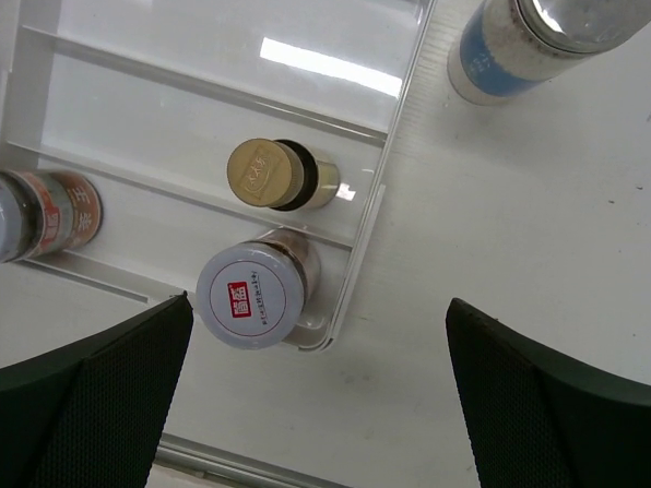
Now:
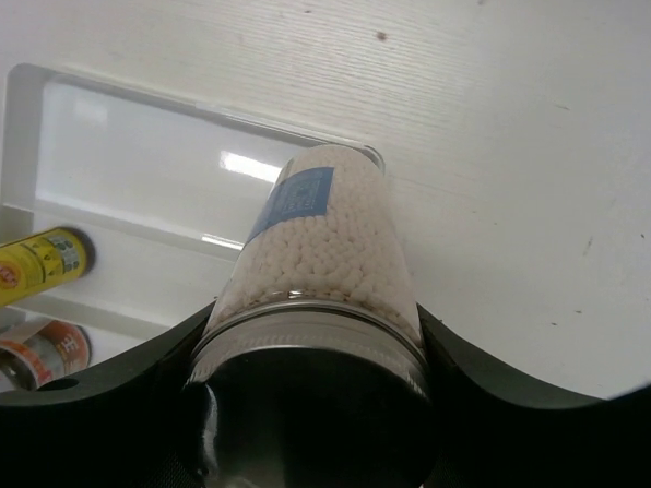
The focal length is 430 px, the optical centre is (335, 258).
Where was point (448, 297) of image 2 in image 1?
[495, 166]
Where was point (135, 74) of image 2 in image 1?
out of view
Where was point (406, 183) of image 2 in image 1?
[455, 33]
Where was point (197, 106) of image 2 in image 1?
out of view
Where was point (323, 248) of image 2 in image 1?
moved
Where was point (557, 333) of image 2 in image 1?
[615, 214]
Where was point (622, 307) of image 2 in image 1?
out of view
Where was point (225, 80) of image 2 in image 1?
out of view
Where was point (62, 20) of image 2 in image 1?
out of view
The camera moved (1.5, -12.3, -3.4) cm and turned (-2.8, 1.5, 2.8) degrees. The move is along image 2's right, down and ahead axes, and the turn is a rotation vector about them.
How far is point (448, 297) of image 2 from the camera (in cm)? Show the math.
In image 1: (495, 166)
Lens distortion: small
Corrected for the turn = (495, 166) rotated by (2.8, -1.5, -2.8) degrees = (479, 137)
Disparity in y = 137 - 297 = -160 px
Pixels from centre = 137 - 258 = -121 px
Depth = (focal length · move down - pixels from centre · move ahead) / disparity = (430 · (-12.3) - (-121) · (-3.4)) / (-160) = (-5289 - 411.4) / (-160) = -5700.4 / (-160) = 35.6 cm
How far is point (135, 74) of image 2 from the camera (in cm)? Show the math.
In image 1: out of view, so can't triangulate
Depth ≈ 31.6 cm
